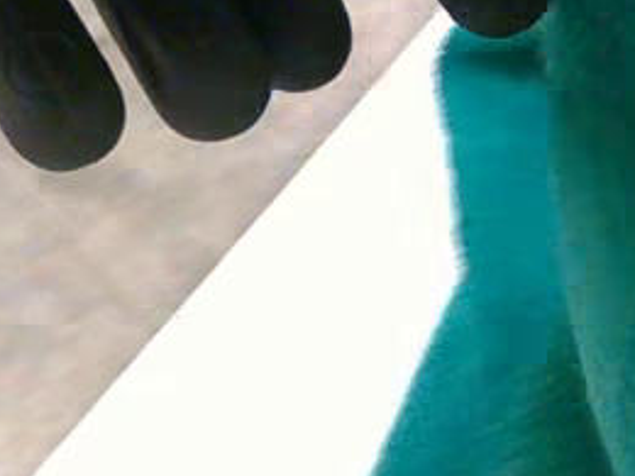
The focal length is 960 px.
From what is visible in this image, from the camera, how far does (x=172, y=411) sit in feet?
1.567

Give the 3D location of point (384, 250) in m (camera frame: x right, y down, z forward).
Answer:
(0.029, 0.005, 0.425)

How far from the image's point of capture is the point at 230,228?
2.075 feet

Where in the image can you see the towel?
[631,399]

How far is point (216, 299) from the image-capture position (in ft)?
1.874

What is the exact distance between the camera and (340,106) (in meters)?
0.664

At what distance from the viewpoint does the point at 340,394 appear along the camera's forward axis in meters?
0.352

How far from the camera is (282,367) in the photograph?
1.355 feet

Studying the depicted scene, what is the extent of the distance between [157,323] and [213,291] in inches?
2.05

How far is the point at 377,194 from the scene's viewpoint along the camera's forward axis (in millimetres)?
490

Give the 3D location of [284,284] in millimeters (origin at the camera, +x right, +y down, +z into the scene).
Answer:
(-17, 23, 494)

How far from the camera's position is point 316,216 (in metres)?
0.541
